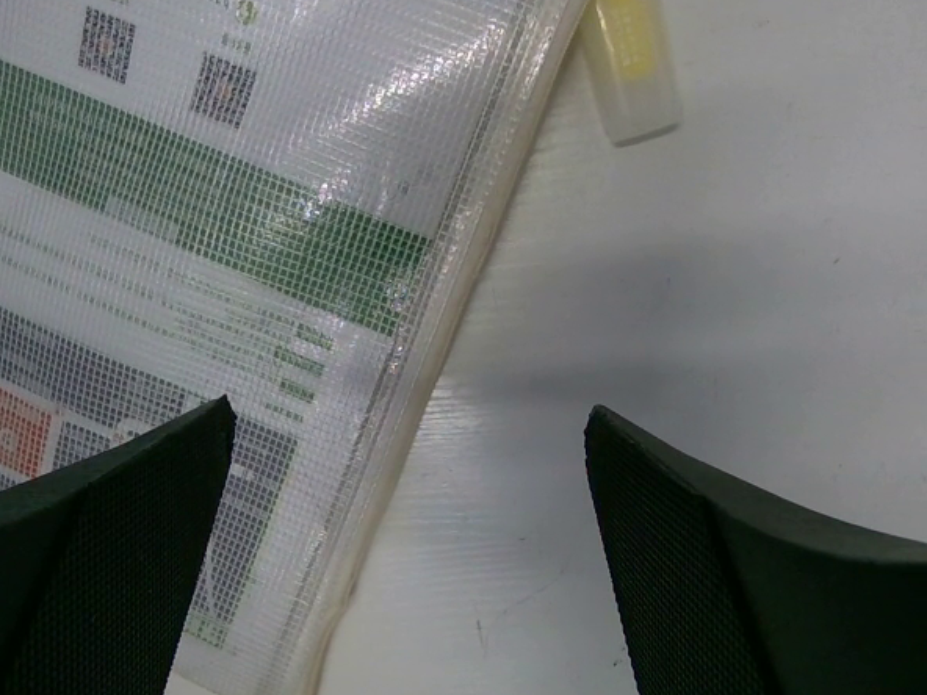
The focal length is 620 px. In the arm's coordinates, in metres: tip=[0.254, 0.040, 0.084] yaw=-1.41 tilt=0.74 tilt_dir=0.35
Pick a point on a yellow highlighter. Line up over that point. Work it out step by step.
Yellow highlighter: pixel (622, 30)
Spot straight below the gripper: (450, 356)
Offset right in the picture ≈ 0.053 m
Offset up in the picture ≈ 0.106 m
Picture right, in the arm's axes = (cos(yaw), sin(yaw)) = (cos(-1.41), sin(-1.41)) = (0.160, -0.987)
Picture up, in the arm's axes = (-sin(yaw), cos(yaw)) = (0.987, 0.160)
Move = offset right × picture right + offset up × picture up = 0.053 × (0.160, -0.987) + 0.106 × (0.987, 0.160) = (0.113, -0.035) m
Goal = tip + move = (0.254, 0.040) + (0.113, -0.035) = (0.367, 0.005) m
Length of the move = √(0.113² + (-0.035)²) = 0.118 m
Lined up already (within 0.02 m)? 0.118 ≥ 0.02, so no
